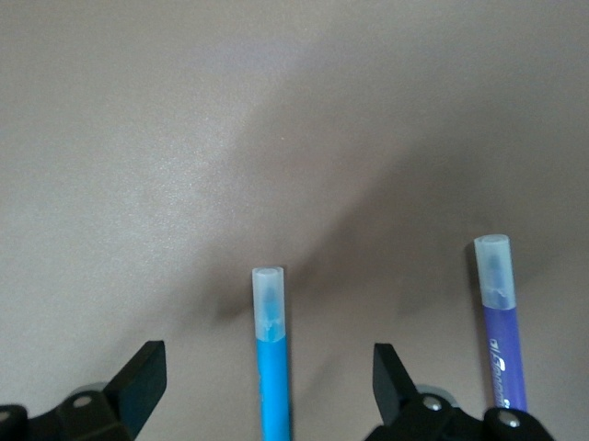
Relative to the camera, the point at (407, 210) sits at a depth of 18.0 cm.
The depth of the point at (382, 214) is 18.0 cm.
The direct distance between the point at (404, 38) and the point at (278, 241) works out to 11.5 cm.
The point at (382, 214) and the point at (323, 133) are 5.0 cm apart.
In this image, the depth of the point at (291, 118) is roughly 17.2 cm.
